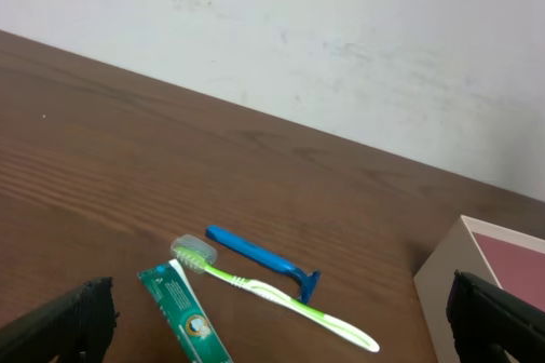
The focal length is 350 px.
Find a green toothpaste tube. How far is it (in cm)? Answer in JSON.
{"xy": [165, 281], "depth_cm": 27.0}
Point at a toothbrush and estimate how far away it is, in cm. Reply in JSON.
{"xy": [189, 256], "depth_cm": 29.5}
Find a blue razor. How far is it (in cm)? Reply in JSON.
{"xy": [220, 234], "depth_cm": 32.8}
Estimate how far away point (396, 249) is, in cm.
40.7
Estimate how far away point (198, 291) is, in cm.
28.2
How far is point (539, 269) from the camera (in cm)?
35.0
